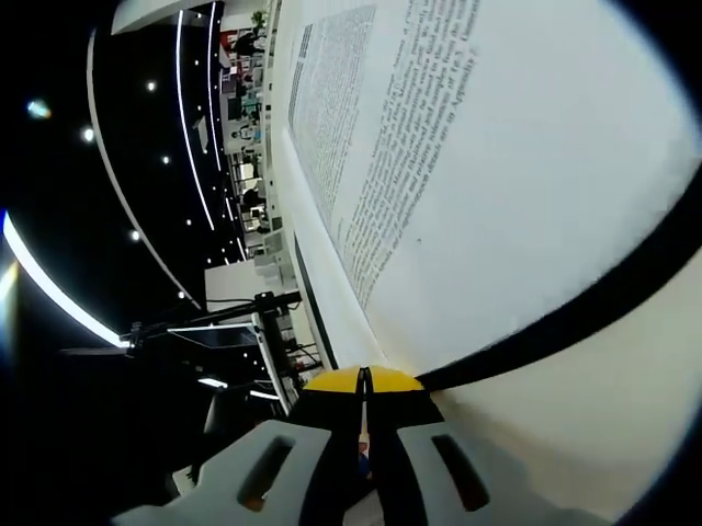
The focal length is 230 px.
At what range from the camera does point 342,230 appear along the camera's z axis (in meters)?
0.122

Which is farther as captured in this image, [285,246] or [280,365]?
[285,246]

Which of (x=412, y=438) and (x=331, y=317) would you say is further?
(x=331, y=317)

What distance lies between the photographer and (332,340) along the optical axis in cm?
27.1

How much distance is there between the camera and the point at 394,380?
9.2 cm

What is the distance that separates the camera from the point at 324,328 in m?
0.328

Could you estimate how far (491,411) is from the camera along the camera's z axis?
0.054m

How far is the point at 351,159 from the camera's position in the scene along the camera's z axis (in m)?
0.089

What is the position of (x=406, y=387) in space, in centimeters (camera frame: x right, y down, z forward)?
(1.9, 5.1, 8.7)

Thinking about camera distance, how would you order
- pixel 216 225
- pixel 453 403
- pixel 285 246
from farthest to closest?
pixel 216 225
pixel 285 246
pixel 453 403

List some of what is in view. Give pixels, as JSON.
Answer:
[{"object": "printed page", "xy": [461, 144]}]

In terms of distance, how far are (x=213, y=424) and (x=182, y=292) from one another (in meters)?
3.015

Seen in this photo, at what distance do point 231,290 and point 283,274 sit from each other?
123.8cm

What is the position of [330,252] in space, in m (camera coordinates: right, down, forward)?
(-0.021, -0.011, 0.162)

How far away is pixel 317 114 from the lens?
0.379ft

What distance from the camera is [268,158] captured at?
7.486 feet

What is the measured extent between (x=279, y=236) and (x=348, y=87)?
324.9 centimetres

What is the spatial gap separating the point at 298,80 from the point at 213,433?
5.875 ft
